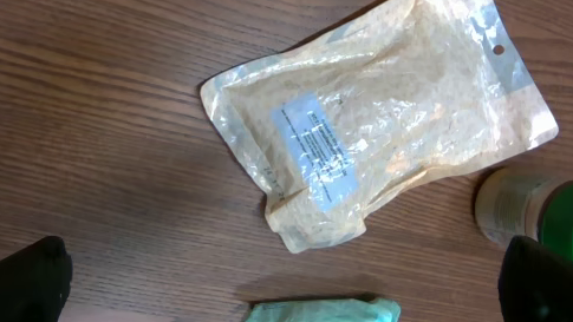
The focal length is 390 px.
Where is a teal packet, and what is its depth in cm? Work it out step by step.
Location: (332, 317)
Edge pixels: (248, 317), (397, 317)
Size in the image = 397 - 248 = 149 px
Real size ≈ 11.2 cm
Distance from the camera = focal length * real size / size in the image = 390 * 11.2 / 149 = 29.3 cm
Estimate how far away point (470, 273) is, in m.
0.32
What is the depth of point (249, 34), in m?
0.27
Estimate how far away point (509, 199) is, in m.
0.29
